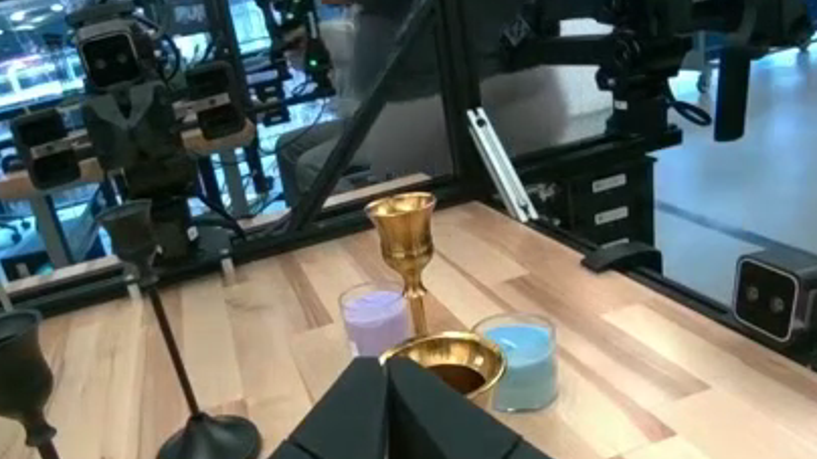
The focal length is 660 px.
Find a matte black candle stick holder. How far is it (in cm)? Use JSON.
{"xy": [211, 449], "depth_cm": 40.6}
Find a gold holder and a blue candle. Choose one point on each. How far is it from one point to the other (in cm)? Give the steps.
Gold holder: pixel (399, 213), depth ≈ 28.7 cm
Blue candle: pixel (526, 391), depth ≈ 39.2 cm
Offset across the image ≈ 13.0 cm
Depth offset = 39.2 − 28.7 = 10.5 cm
Total distance = √(offset across the image² + depth offset²) = √(13.0² + 10.5²) = 16.7 cm
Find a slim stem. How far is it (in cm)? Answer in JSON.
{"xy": [193, 409], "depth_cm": 41.7}
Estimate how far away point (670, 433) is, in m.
0.353
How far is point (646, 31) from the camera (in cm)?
77.3
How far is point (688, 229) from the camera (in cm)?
254.4
